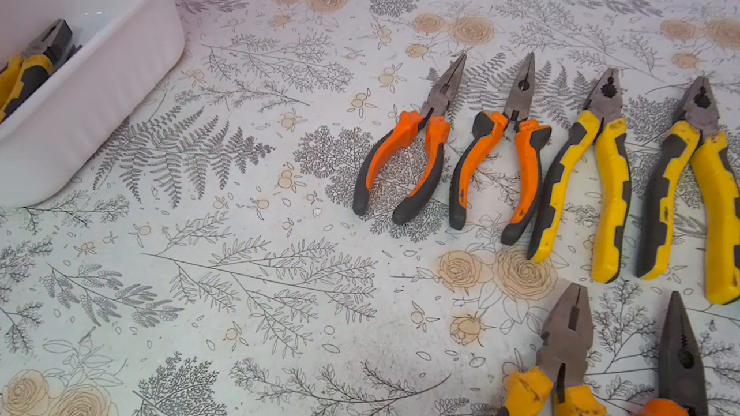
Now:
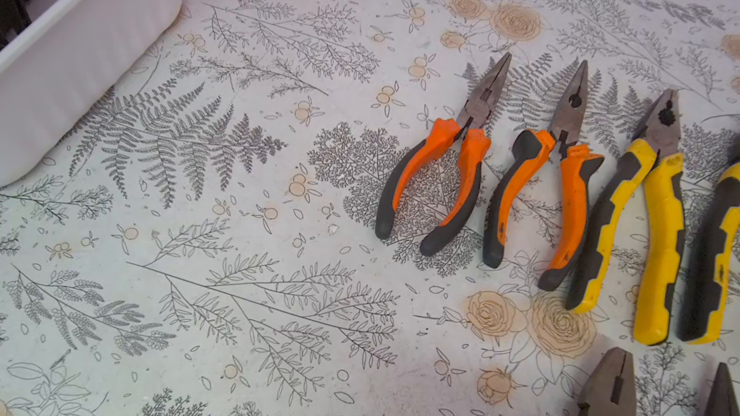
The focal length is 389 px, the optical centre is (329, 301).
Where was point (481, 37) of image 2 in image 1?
[441, 45]
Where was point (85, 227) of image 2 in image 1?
[106, 228]
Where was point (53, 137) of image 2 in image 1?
[80, 159]
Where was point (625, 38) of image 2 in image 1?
[571, 33]
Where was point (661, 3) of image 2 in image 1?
[602, 1]
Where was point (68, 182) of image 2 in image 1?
[92, 195]
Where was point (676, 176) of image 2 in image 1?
[620, 138]
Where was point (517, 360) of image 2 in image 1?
[486, 306]
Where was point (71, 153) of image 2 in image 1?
[94, 171]
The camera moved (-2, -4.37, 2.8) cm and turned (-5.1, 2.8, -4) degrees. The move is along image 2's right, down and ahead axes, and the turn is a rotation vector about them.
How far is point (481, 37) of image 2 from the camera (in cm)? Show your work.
In image 1: (441, 45)
Lens distortion: small, but non-square pixels can throw off triangulation
Depth by eye: about 30.9 cm
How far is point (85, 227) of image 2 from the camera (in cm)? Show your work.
In image 1: (106, 228)
Lens distortion: small
With the camera's turn undone = (106, 228) rotated by (5.1, -2.8, 4) degrees = (82, 172)
Shift in y = 172 - 227 = -55 px
Pixels from centre = 172 - 301 = -129 px
Depth = (focal length * move down - pixels from centre * move ahead) / shift = (389 * (-4.37) - (-129) * 2.8) / (-55) = (-1699.93 - (-361.2)) / (-55) = -1338.73 / (-55) = 24.3 cm
